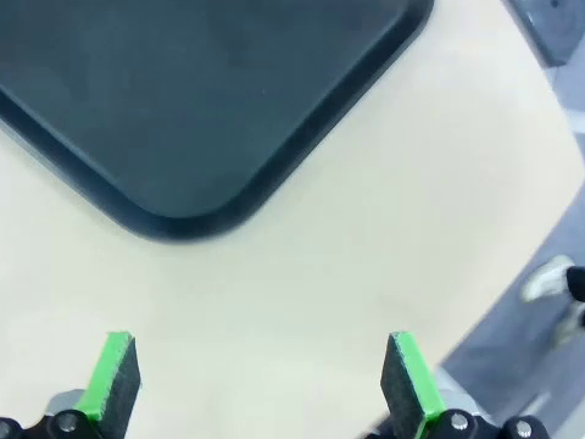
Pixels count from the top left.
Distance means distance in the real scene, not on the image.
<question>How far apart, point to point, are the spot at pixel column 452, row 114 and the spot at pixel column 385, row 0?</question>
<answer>9.5 cm.</answer>
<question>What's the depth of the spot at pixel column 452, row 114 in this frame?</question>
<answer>30.3 cm.</answer>
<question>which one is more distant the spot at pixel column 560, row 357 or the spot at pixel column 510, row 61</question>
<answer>The spot at pixel column 560, row 357.</answer>
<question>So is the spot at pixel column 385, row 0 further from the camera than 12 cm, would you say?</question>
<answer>Yes.</answer>
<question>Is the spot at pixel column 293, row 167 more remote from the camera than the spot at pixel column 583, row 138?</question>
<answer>No.</answer>
